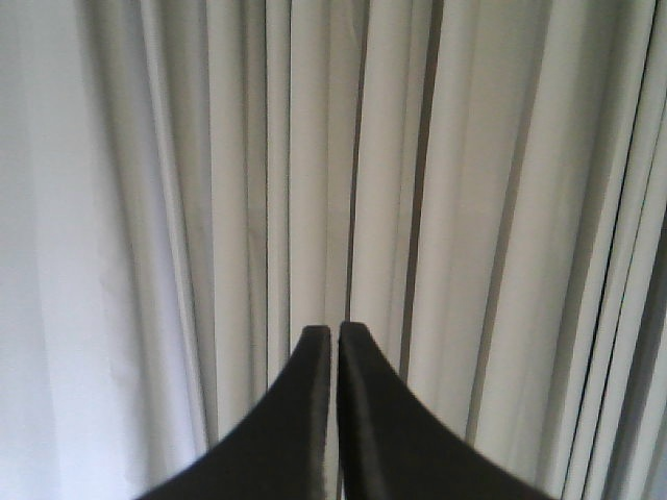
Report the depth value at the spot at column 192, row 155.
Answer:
about 85.6 centimetres
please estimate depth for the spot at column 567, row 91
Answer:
about 80.3 centimetres
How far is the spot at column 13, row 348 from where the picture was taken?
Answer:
about 84.1 centimetres
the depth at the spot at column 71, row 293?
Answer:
about 83.1 centimetres
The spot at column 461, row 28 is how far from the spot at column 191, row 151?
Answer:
about 46.7 centimetres
